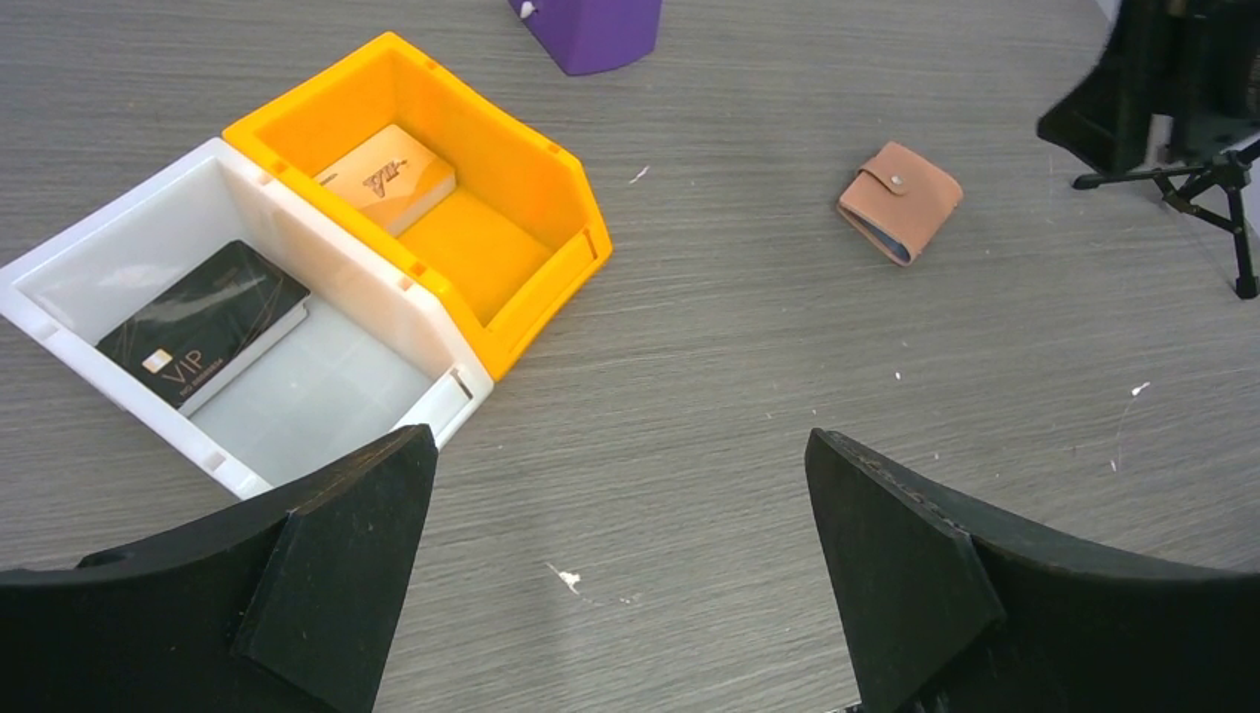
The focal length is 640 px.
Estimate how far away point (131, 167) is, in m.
0.379
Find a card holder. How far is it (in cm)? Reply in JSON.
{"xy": [904, 196], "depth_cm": 52.0}
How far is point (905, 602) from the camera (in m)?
0.096
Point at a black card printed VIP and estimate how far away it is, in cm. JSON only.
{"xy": [186, 334], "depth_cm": 33.0}
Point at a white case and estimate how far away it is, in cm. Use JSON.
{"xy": [373, 370], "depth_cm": 36.8}
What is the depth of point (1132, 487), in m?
0.479
